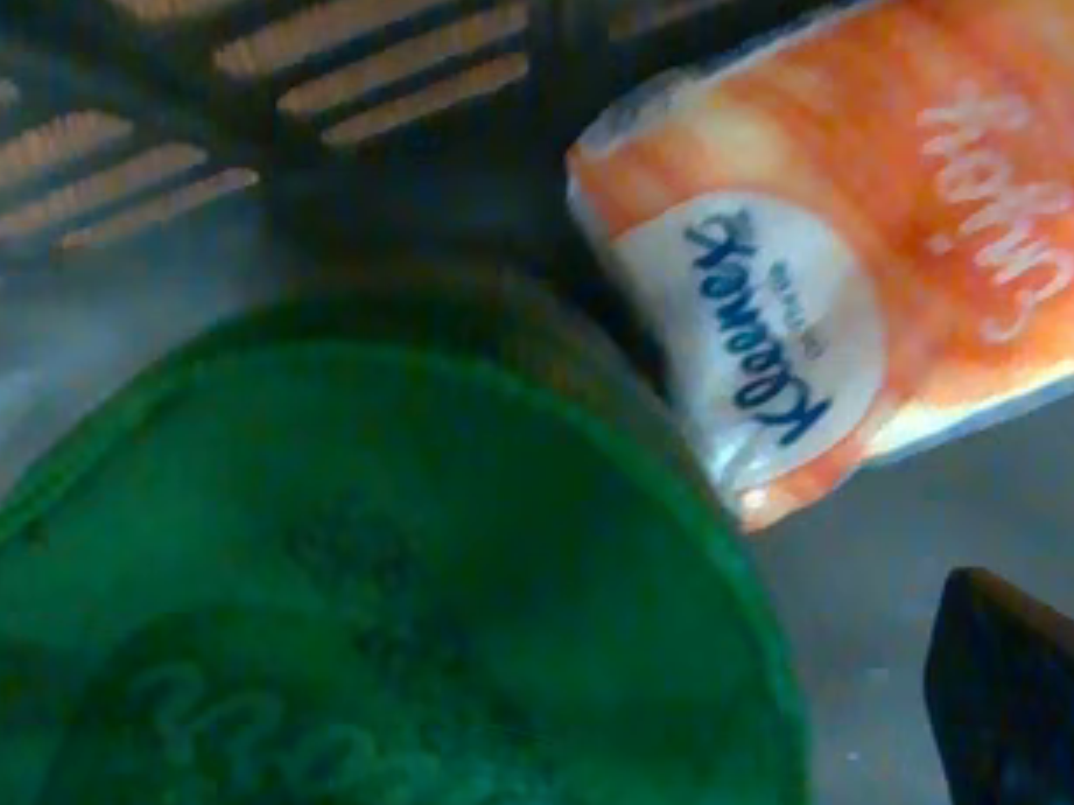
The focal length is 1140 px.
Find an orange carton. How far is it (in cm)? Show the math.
Location: (949, 204)
Edges: (854, 7), (1025, 406)
Span in the image = sqrt((1025 - 854)^2 + (406 - 7)^2) = 434 px
Real span ≈ 5.1 cm
Depth = focal length * real span / span in the image = 1140 * 5.1 / 434 = 13.4 cm
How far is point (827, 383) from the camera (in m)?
0.132
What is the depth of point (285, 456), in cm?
8.1
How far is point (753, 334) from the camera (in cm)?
13.3
